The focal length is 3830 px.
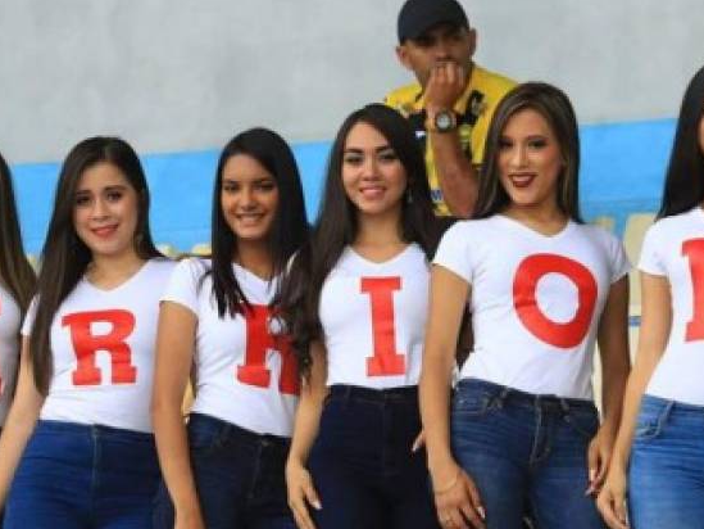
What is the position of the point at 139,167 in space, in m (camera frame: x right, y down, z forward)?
(-0.45, -0.21, 8.12)

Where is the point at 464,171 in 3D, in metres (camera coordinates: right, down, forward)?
(0.26, -0.21, 8.75)

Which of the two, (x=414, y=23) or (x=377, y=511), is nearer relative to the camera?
(x=377, y=511)

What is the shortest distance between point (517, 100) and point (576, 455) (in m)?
0.81

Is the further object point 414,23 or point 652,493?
point 414,23

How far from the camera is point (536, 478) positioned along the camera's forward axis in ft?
23.0

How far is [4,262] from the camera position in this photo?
8.14 meters

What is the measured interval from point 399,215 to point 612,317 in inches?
21.3

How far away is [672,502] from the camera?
6.67 metres

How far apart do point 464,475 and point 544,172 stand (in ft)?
2.35

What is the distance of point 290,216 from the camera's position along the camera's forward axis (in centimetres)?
780

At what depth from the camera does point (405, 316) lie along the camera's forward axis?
24.3 feet

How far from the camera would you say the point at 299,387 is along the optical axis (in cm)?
759

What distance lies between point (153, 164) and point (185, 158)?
13 centimetres

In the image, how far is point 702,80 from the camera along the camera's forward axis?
23.4 ft

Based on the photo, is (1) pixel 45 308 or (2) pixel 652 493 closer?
(2) pixel 652 493

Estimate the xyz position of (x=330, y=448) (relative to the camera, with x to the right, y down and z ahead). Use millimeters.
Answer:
(-41, 345, 7189)

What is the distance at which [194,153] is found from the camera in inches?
489

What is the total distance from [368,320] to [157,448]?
52 centimetres

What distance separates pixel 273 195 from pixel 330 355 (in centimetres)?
49

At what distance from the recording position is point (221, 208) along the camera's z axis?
7807 millimetres
